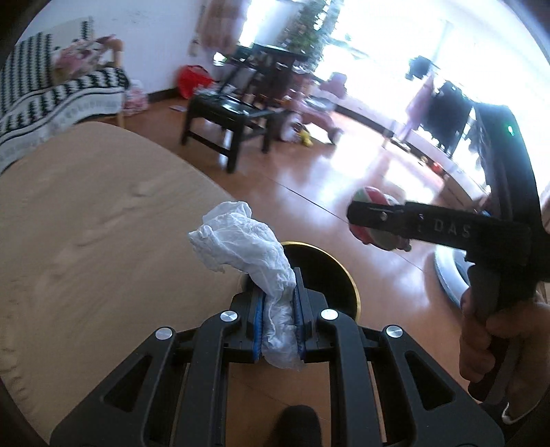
pixel of the crumpled white tissue = (241, 241)
estimated 3D distance, the surface at (278, 161) to the surface at (425, 302) = 109.5 cm.
can see the toy = True.
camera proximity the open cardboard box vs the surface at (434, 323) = Not in this picture.
